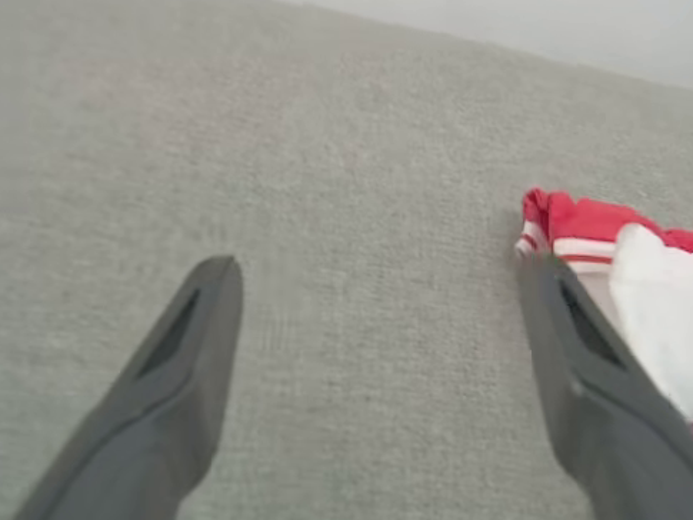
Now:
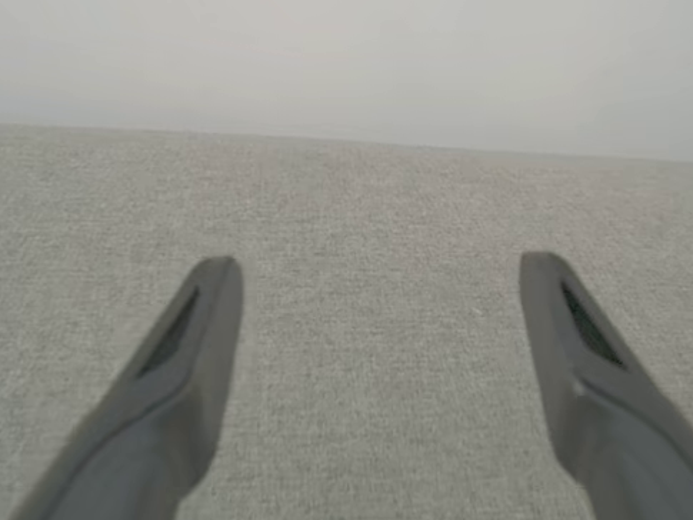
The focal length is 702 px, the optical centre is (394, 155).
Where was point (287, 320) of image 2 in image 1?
[490, 174]
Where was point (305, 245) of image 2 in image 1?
[492, 120]
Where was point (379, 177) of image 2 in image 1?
[541, 80]
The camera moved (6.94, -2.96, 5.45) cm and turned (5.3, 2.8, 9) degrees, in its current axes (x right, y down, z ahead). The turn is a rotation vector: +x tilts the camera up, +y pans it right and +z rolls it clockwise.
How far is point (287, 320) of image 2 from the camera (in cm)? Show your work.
Match in image 1: (490, 174)
Lens distortion: small
With the camera's turn undone = (490, 174) rotated by (-5.3, -2.8, -9) degrees = (463, 226)
Shift in x = 463 - 287 = 176 px
Pixels from centre = 463 - 394 = 69 px
Depth = (focal length * move right - pixels from centre * move ahead) / shift = (702 * 6.94 - 69 * 5.45) / 176 = (4871.88 - 376.05) / 176 = 4495.83 / 176 = 25.5 cm
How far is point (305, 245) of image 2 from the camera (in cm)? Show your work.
Match in image 1: (492, 120)
Lens distortion: small
With the camera's turn undone = (492, 120) rotated by (-5.3, -2.8, -9) degrees = (456, 173)
Shift in x = 456 - 305 = 151 px
Pixels from centre = 456 - 394 = 62 px
Depth = (focal length * move right - pixels from centre * move ahead) / shift = (702 * 6.94 - 62 * 5.45) / 151 = (4871.88 - 337.9) / 151 = 4533.98 / 151 = 30.0 cm
